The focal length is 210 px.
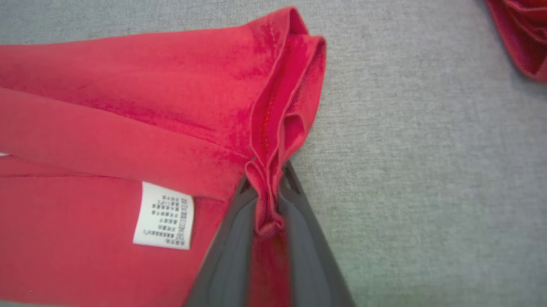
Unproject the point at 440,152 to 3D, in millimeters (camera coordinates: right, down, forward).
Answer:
(78, 1, 95)

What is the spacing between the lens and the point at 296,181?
0.082m

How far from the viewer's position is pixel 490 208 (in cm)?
8.9

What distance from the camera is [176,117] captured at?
3.96 inches

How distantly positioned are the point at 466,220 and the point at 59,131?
0.193 metres

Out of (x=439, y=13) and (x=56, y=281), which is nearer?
(x=56, y=281)

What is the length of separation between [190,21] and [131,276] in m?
0.134

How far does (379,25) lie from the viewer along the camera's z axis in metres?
0.112

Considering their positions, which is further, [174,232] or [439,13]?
[439,13]

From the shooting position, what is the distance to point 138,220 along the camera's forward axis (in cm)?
9.2

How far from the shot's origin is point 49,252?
3.57 inches

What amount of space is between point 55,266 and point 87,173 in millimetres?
44

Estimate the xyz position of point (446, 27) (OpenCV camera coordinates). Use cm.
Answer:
(9.5, -6.7, 11.0)

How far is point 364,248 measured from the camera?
0.089m

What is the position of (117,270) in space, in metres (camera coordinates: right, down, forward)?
(-0.068, 0.053, 0.089)

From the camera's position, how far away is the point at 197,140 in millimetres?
97

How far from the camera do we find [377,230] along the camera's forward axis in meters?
0.090

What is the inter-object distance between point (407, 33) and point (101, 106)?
16.4 centimetres

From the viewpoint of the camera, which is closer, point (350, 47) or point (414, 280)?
point (414, 280)

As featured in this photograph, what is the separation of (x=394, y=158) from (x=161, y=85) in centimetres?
11.5
